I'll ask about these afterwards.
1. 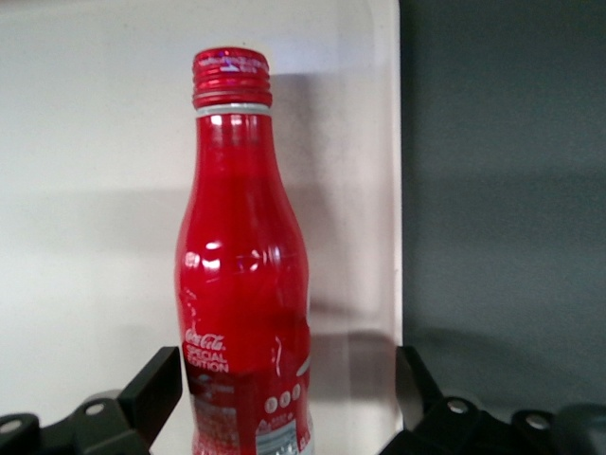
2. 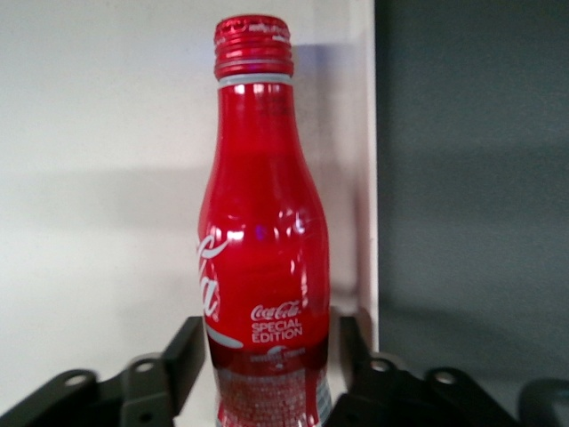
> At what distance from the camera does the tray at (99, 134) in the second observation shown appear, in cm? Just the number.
17.7
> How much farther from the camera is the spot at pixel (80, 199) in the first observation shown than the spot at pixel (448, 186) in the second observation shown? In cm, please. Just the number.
3.6
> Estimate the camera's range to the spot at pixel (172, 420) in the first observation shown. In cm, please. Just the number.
19.6
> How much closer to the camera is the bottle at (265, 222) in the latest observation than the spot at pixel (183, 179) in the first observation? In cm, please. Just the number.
6.2
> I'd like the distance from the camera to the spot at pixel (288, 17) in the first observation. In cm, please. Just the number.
15.7
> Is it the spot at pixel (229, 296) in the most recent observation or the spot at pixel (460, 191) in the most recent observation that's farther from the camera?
spot at pixel (460, 191) in the most recent observation
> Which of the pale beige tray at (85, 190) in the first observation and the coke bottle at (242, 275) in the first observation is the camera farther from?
pale beige tray
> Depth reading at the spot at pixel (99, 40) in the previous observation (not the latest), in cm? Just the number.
17.4
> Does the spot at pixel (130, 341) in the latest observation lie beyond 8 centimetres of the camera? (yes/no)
yes
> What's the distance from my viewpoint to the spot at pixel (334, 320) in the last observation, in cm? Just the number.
17.4
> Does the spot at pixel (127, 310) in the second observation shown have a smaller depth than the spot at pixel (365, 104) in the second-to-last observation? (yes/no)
no
